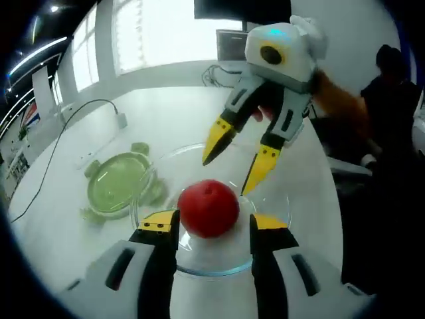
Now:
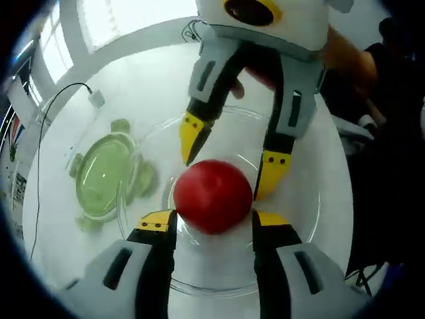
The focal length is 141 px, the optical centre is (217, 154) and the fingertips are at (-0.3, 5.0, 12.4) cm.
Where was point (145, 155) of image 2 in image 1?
[159, 173]
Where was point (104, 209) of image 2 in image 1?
[113, 207]
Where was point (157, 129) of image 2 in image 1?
[173, 153]
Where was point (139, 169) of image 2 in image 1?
[152, 182]
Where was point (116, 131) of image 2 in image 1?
[136, 152]
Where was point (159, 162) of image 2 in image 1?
[170, 180]
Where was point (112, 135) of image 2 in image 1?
[131, 154]
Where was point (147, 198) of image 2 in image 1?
[155, 207]
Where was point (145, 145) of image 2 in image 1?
[160, 164]
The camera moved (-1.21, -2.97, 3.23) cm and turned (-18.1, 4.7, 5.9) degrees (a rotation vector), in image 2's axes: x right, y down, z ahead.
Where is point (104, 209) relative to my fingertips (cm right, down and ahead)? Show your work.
Same point in image 1: (113, 207)
Lens distortion: significant, but it mostly cancels in the depth
Without the rotation = (113, 207) rotated by (18.1, -4.7, -5.9) degrees = (107, 173)
Parallax in y = 173 - 209 = -36 px
Pixels from centre = 173 - 154 = 19 px
Depth = (focal length * move down - pixels from centre * move ahead) / parallax = (141 * (-2.97) - 19 * 3.23) / (-36) = (-418.77 - 61.37) / (-36) = -480.14 / (-36) = 13.3 cm
Right of the camera ~ -15.2 cm
Down from the camera ~ 7.4 cm
From the fingertips = (right, down, depth) - fingertips = (-15.2, 7.4, 13.3) - (-0.3, 5.0, 12.4) = (-14.9, 2.4, 0.9) cm
Is that point where the fingertips would close? no
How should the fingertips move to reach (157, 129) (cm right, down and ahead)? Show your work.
Same point in image 1: (173, 153)
Lens distortion: too large to triangulate
Depth ~ 22.0 cm
Right of the camera ~ -10.0 cm
Down from the camera ~ -4.3 cm
From the fingertips = (right, down, depth) - fingertips = (-10.0, -4.3, 22.0) - (-0.3, 5.0, 12.4) = (-9.7, -9.3, 9.6) cm
Is that point where the fingertips would close? no
